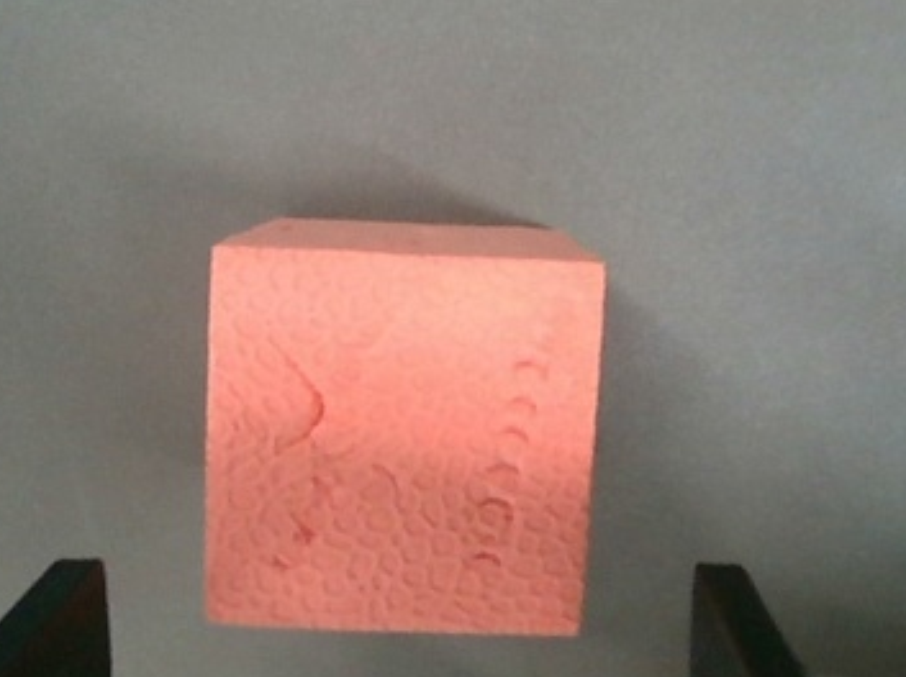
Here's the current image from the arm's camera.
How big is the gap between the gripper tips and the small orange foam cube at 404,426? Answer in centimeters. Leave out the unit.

3.8

